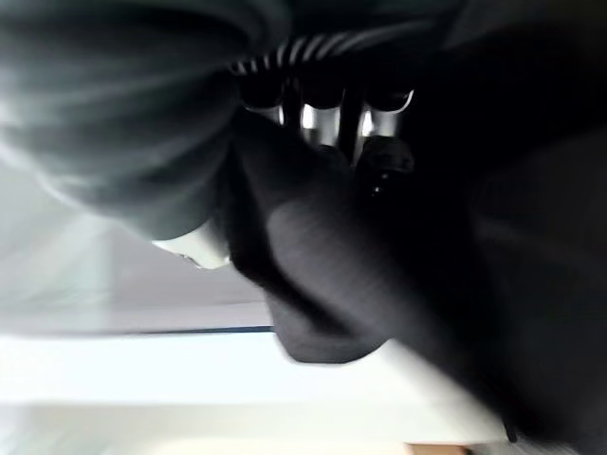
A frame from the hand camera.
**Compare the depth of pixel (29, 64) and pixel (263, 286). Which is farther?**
That's pixel (263, 286).

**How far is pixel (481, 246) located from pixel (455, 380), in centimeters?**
That's roughly 3.5 centimeters.

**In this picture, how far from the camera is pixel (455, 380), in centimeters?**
Approximately 6.7 centimeters.

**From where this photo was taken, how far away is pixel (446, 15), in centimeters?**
Roughly 6.6 centimeters.

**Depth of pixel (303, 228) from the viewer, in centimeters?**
Somewhere near 6.1 centimeters.

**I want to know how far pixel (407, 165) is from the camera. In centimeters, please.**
Approximately 7.5 centimeters.

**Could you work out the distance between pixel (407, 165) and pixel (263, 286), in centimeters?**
About 4.9 centimeters.

